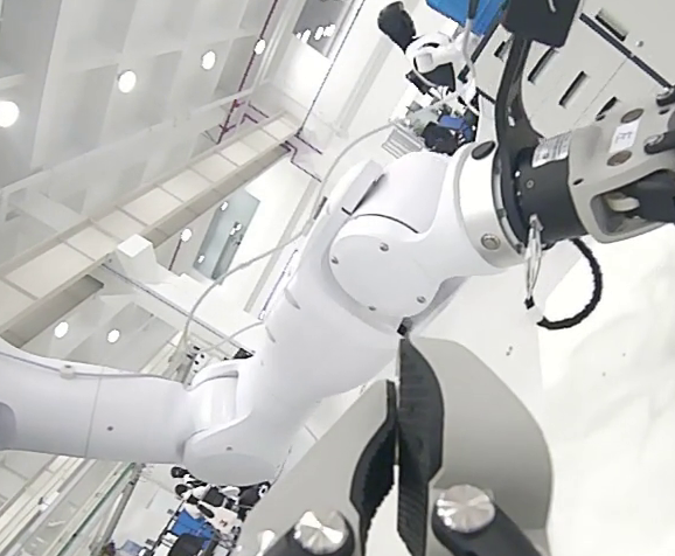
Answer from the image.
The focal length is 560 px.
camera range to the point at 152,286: 5.32 meters.
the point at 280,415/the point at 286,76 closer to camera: The point at 280,415.
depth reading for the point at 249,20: 6.24 meters.
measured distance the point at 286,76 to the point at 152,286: 2.71 meters.
